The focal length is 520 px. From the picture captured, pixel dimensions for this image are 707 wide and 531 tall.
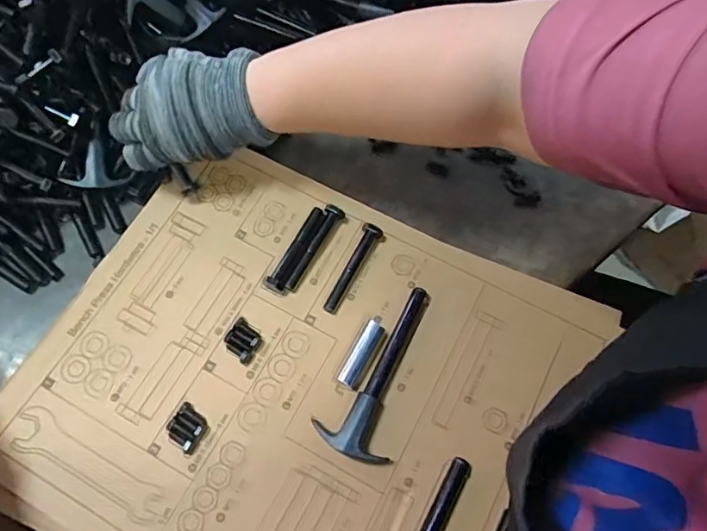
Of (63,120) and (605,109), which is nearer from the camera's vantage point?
(605,109)

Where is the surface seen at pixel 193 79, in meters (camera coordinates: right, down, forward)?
(-0.112, -0.131, 0.366)

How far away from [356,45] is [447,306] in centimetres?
19.7

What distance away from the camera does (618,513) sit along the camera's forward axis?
0.767 ft

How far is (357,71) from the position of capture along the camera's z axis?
1.022 ft

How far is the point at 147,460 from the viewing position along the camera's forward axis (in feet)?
1.167

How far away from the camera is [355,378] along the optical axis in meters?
0.372

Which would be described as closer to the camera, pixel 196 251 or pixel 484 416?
pixel 484 416

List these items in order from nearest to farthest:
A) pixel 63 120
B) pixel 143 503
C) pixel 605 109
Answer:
pixel 605 109 < pixel 143 503 < pixel 63 120

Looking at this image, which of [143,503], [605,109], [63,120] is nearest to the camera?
[605,109]

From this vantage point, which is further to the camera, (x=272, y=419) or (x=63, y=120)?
(x=63, y=120)

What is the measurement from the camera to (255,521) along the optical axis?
13.53 inches

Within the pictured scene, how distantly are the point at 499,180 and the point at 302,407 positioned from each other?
0.251 meters

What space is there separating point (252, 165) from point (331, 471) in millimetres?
249

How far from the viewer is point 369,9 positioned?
45.6 centimetres

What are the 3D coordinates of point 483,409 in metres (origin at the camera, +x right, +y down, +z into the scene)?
(0.093, 0.103, 0.373)

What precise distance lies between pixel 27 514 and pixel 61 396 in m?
0.076

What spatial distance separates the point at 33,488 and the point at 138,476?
6.8 cm

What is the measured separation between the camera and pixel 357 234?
0.415 metres

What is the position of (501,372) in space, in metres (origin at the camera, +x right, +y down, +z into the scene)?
(0.108, 0.079, 0.382)

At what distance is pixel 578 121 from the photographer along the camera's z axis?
0.243 m

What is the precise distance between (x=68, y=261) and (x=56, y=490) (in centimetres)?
17.3

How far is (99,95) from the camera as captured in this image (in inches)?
16.64
